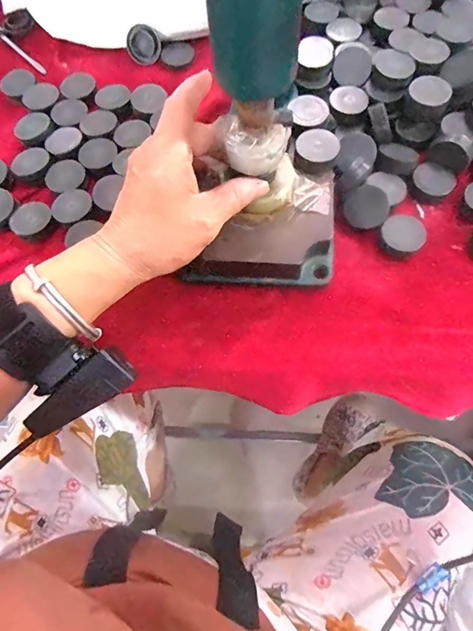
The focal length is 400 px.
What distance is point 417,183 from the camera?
32.3cm

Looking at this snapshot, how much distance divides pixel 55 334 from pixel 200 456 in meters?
0.924

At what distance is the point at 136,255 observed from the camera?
24.3 centimetres

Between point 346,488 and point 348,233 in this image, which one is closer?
point 348,233

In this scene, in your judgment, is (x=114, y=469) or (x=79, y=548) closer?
(x=79, y=548)

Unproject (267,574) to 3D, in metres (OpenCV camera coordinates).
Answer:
(0.030, 0.253, 0.391)

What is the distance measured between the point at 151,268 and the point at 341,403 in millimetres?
609

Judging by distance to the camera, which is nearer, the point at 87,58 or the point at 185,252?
the point at 185,252

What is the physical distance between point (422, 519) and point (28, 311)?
36.4 cm

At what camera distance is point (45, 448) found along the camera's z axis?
1.299 ft

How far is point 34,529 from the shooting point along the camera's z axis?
0.364 meters

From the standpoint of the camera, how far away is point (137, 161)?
241 millimetres

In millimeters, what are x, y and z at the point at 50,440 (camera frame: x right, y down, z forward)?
(-185, 124, 398)

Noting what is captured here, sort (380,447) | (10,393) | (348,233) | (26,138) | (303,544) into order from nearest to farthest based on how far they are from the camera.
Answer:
(10,393) < (348,233) < (26,138) < (303,544) < (380,447)

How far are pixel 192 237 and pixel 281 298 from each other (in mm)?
93

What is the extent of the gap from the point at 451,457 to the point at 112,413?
351mm

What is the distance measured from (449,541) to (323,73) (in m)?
0.424

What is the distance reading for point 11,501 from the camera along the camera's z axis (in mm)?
374

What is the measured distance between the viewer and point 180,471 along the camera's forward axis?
1073mm

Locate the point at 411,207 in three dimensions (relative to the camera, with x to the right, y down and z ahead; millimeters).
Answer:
(140, -86, 320)

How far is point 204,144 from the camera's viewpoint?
0.891 feet

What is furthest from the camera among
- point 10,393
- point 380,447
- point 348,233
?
point 380,447

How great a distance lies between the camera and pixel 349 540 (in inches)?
14.61
